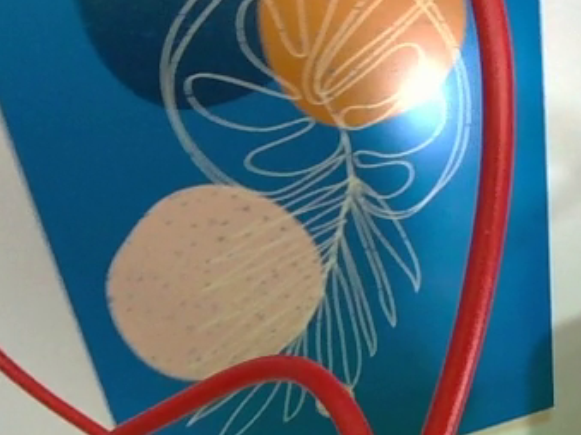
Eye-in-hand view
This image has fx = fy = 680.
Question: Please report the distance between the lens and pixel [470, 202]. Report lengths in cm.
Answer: 58.3 cm

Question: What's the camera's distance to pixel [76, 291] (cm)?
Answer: 54.6 cm

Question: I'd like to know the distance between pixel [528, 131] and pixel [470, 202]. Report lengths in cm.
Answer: 8.0 cm

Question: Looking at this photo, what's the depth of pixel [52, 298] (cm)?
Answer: 54.5 cm

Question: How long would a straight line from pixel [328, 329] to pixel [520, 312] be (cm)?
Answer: 19.0 cm

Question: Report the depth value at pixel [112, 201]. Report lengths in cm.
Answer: 53.1 cm

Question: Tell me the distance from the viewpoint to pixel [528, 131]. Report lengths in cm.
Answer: 57.1 cm

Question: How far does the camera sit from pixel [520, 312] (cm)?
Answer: 62.5 cm

